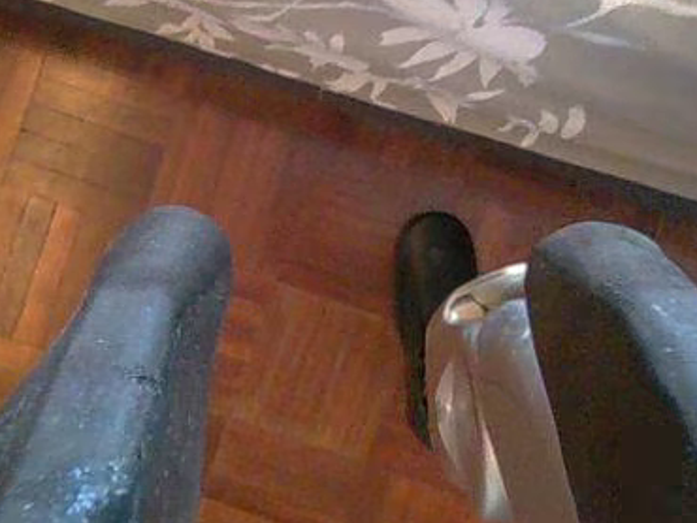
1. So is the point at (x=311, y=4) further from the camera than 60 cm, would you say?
Nope
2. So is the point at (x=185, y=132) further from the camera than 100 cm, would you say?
Nope
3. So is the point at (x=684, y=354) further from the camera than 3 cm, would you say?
Yep
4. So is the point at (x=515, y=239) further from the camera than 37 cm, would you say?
Yep
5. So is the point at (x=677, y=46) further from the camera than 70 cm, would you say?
Nope
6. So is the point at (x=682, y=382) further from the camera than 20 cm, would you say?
Nope
